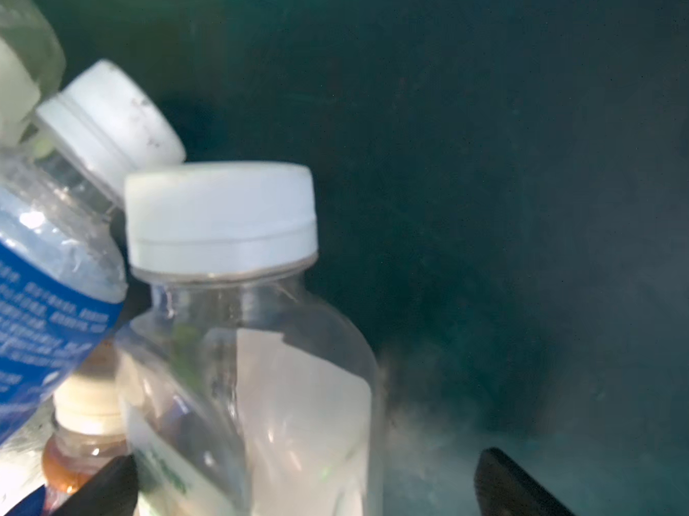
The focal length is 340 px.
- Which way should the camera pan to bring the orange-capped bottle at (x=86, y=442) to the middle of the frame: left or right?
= left
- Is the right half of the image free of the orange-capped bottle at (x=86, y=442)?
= yes
